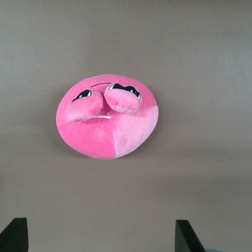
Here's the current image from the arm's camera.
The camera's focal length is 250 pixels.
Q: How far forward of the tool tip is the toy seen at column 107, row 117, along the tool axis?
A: Close to 23.8cm.
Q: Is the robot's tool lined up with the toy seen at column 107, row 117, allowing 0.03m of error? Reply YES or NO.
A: NO
